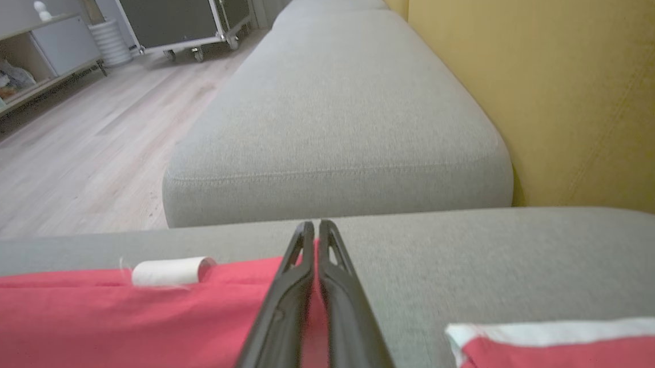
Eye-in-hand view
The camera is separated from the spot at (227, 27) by 225.9 cm.
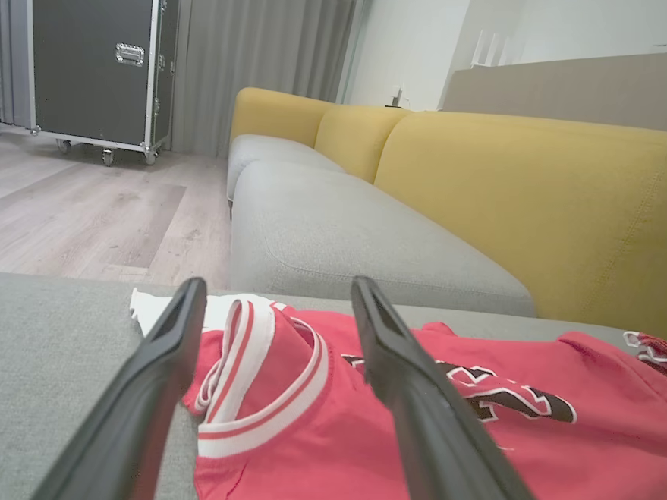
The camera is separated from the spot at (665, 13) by 125.0 cm.
